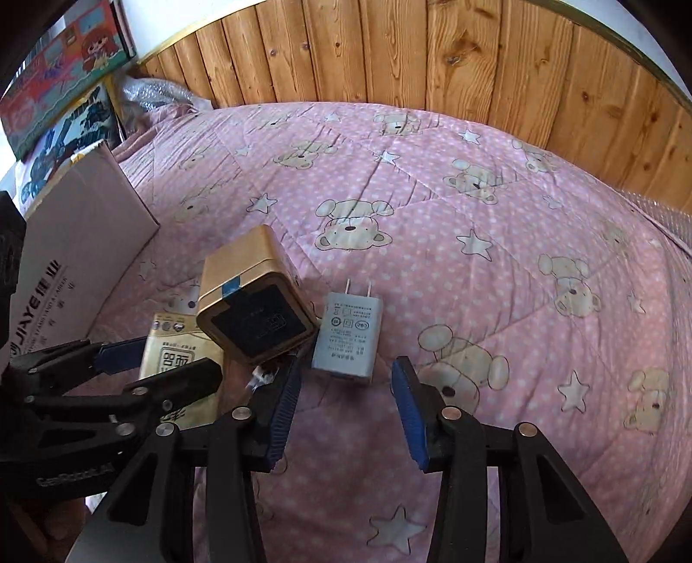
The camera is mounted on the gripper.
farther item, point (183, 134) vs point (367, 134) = Point (183, 134)
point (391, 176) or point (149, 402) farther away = Point (391, 176)
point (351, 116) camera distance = 30 centimetres
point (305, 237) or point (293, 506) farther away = Point (305, 237)
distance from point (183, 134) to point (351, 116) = 33 centimetres
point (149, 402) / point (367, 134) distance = 31 centimetres
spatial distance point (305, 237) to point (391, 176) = 10 centimetres
